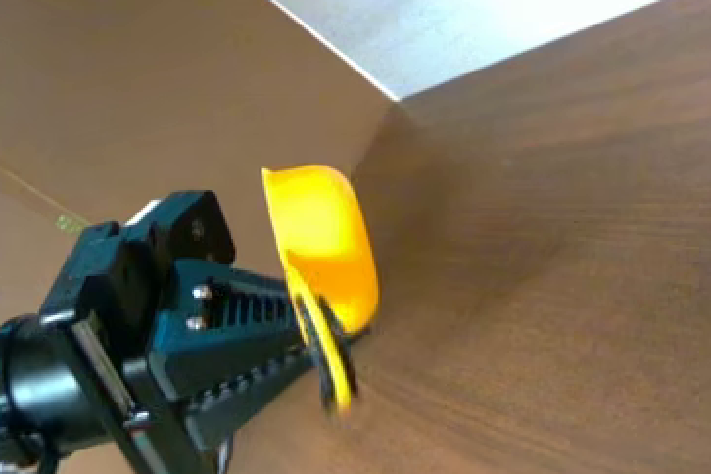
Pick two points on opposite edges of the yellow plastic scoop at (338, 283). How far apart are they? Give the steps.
Real span ≈ 3.1 cm
Endpoints: (291, 295), (375, 274)
Span in the image = √((375 - 291)² + (295 - 274)²) = 87 px
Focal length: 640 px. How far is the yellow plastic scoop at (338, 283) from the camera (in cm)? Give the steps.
Depth = focal length × real span / span in the image = 640 × 3.1 / 87 = 22.8 cm
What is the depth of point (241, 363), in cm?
22.8
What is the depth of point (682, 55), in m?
0.484
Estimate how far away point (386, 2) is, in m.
0.785
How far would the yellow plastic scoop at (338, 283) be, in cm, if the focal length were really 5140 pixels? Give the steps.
Depth = focal length × real span / span in the image = 5140 × 3.1 / 87 = 183.1 cm
